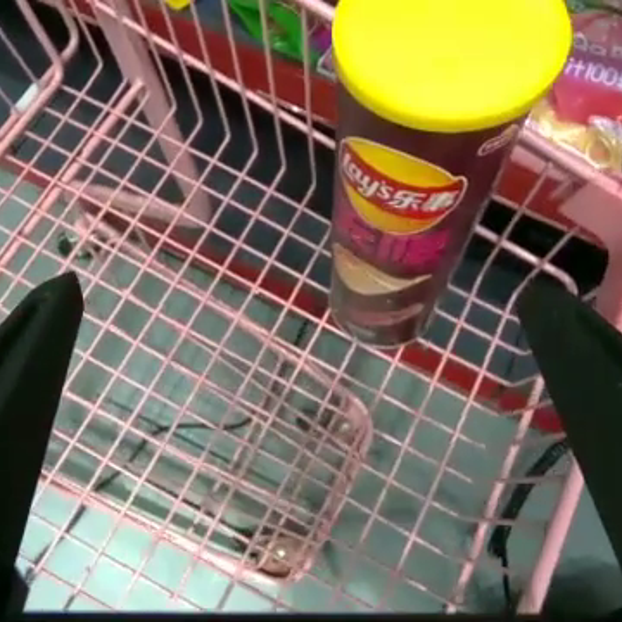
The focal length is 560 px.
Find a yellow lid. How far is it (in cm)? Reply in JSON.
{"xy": [448, 63], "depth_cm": 15.1}
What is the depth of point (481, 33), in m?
0.152
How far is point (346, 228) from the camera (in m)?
0.227
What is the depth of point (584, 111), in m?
0.473
